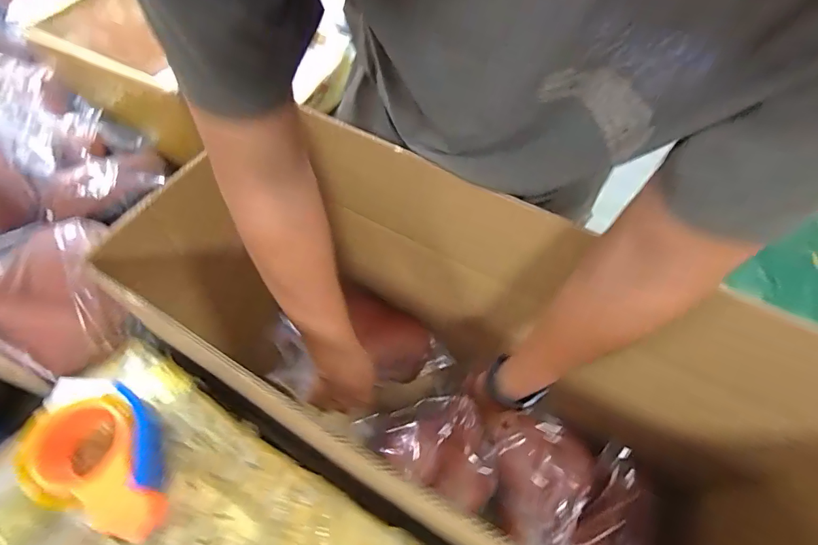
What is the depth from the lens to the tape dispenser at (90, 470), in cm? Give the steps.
Edges: (110, 380), (110, 538)
Actual size across the view: about 15.2 cm
Size in the image = 538 - 380 = 158 px
Focal length: about 430 px
Depth = focal length * actual size / size in the image = 430 * 15.2 / 158 = 41.4 cm
